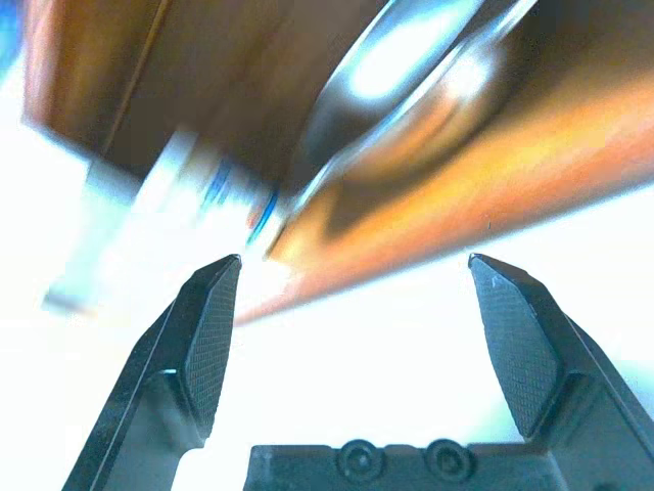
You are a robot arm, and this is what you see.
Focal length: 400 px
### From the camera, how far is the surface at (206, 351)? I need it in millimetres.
81 millimetres

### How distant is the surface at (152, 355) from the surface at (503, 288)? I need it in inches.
3.0 inches

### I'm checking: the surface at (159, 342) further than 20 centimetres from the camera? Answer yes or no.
No

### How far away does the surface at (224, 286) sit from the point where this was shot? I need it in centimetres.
9.5 centimetres

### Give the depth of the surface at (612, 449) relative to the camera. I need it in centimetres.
6.3 centimetres

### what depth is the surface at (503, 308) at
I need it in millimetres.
93 millimetres

